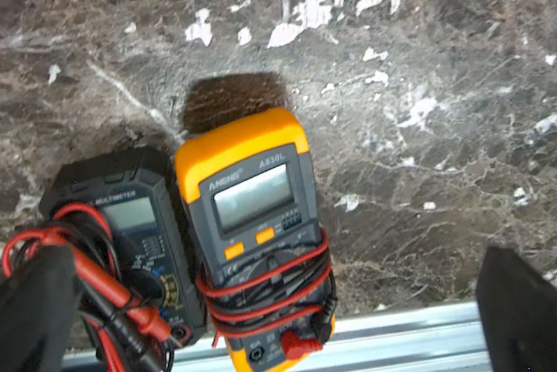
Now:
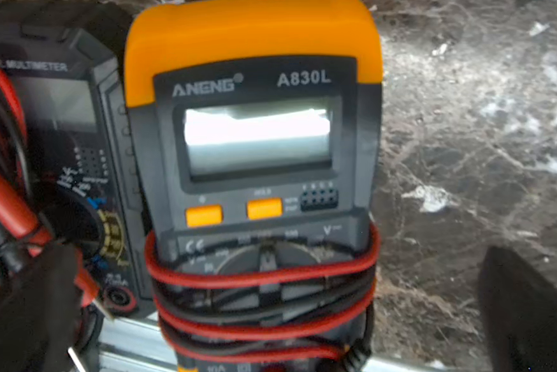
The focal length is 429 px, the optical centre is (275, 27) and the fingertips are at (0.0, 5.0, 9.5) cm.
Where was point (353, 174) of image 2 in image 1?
[306, 201]
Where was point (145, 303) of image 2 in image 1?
[197, 330]
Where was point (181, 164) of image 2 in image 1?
[218, 225]
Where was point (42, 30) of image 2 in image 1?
[118, 175]
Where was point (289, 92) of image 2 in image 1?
[265, 169]
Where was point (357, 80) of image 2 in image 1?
[297, 152]
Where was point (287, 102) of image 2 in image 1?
[265, 173]
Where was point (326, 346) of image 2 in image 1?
[313, 306]
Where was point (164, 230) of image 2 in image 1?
[214, 266]
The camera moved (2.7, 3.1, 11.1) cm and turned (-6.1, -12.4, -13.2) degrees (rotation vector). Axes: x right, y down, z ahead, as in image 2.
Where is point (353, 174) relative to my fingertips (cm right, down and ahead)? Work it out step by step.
Match in image 1: (306, 201)
Lens distortion: small, but non-square pixels can throw off triangulation
Depth: about 12.3 cm
Right of the camera: about 2.3 cm
Down from the camera: about 3.9 cm
From the fingertips = (right, down, depth) - fingertips = (2.3, 3.9, 12.3) - (0.0, 5.0, 9.5) = (2.3, -1.1, 2.8) cm
Between the fingers? no
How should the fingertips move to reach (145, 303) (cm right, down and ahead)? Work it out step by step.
Match in image 1: (197, 330)
Lens distortion: small, but non-square pixels can throw off triangulation
Depth: about 16.2 cm
Right of the camera: about -4.9 cm
Down from the camera: about 9.7 cm
From the fingertips = (right, down, depth) - fingertips = (-4.9, 9.7, 16.2) - (0.0, 5.0, 9.5) = (-4.9, 4.7, 6.7) cm
Between the fingers? no
